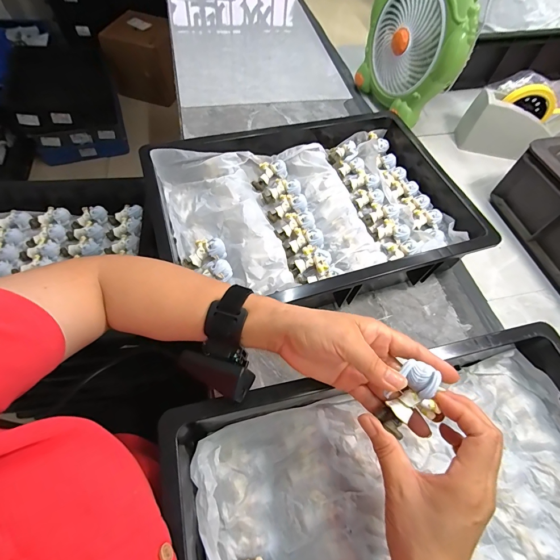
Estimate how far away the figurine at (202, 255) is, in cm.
42.4
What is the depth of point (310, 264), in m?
0.413
